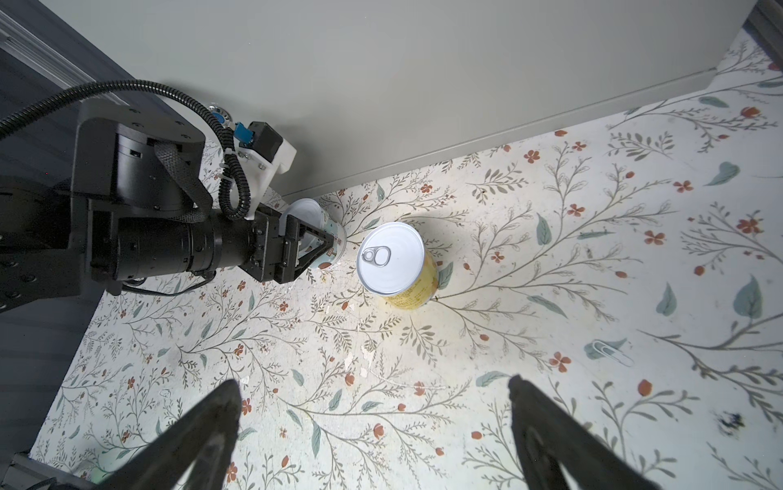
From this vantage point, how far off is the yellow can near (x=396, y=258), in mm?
278
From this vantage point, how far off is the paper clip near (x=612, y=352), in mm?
224
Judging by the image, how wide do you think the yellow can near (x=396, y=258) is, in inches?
2.8
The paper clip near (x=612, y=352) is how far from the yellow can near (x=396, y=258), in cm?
19.4
